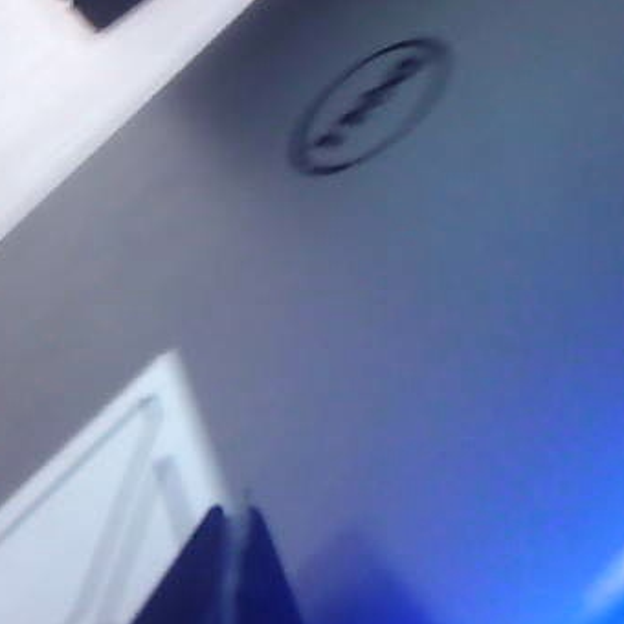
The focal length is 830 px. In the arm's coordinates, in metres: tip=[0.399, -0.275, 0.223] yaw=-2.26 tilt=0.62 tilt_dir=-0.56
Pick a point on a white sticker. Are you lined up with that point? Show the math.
White sticker: at (61, 540)
Spot straight below the gripper: (335, 377)
Gap right in the image ≈ -0.040 m
Gap up in the image ≈ -0.016 m
Image right, in the arm's axes = (cos(yaw), sin(yaw)) = (cos(-2.26), sin(-2.26)) = (-0.636, -0.772)
Image up, in the arm's axes = (-sin(yaw), cos(yaw)) = (0.772, -0.636)
Move = gap right × image right + gap up × image up = -0.040 × (-0.636, -0.772) + (-0.016) × (0.772, -0.636) = (0.013, 0.041) m
Target = tip + move = (0.399, -0.275) + (0.013, 0.041) = (0.412, -0.234) m
Length of the move = √(0.013² + 0.041²) = 0.043 m
Lined up (within 0.02 m)? 0.043 ≥ 0.02, so no
